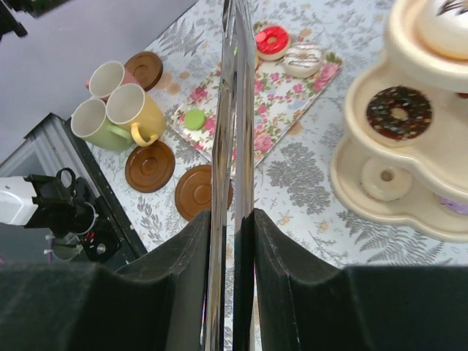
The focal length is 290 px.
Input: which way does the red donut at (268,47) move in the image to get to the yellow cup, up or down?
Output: down
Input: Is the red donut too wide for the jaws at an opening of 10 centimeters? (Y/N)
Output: N
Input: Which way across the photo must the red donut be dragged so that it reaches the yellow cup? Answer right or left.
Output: left
